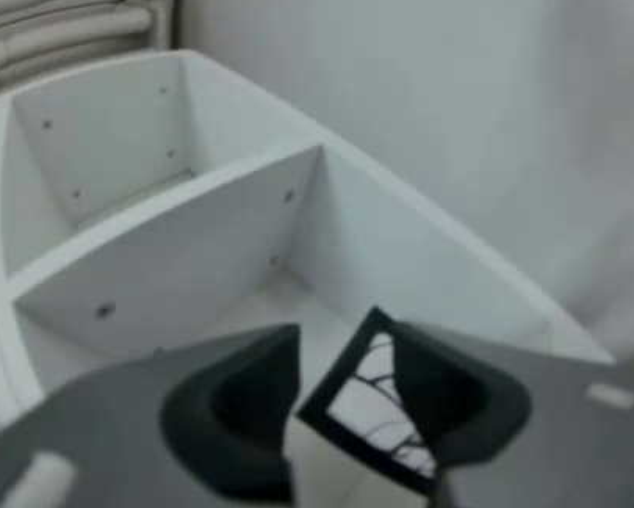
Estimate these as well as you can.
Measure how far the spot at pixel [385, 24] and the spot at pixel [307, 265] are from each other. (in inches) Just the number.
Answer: 19.9
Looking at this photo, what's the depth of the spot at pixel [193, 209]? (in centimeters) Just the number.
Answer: 14.6
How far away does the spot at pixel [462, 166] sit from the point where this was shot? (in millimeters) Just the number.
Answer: 419
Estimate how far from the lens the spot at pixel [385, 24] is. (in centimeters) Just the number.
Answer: 33.0
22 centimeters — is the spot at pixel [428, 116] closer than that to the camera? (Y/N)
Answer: N
